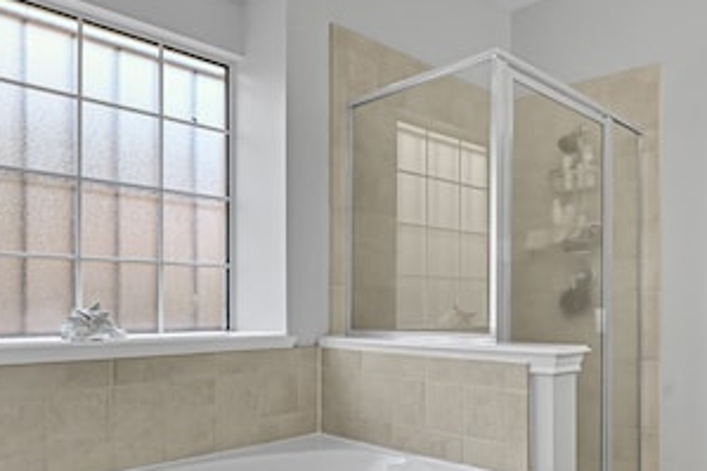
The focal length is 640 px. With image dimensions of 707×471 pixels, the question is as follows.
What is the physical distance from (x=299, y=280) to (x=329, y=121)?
0.65 m

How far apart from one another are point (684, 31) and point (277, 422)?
94.4 inches

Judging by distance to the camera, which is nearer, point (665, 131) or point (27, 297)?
point (27, 297)

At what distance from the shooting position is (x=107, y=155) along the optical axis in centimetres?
247

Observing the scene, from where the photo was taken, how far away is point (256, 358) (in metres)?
2.37

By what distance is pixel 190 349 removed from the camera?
221cm

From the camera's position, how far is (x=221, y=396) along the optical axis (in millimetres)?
2265

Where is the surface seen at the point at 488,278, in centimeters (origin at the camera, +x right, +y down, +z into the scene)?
(48, 15, 219)

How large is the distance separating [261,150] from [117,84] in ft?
1.72

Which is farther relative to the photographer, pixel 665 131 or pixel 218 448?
pixel 665 131

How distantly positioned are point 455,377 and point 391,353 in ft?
1.05

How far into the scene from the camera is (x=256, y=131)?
2.68 m

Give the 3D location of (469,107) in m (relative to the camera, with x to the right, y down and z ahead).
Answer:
(0.44, -0.45, 2.37)

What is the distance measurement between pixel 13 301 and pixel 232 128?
103 cm

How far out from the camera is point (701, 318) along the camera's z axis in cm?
256

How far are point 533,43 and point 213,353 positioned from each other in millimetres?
2306

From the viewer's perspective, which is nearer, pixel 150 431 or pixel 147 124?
pixel 150 431

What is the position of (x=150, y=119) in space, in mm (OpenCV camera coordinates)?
(-715, -401, 2584)

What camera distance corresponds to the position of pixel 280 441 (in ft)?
7.80

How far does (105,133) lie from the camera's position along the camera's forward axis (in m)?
2.48

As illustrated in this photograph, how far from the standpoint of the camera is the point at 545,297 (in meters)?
2.35
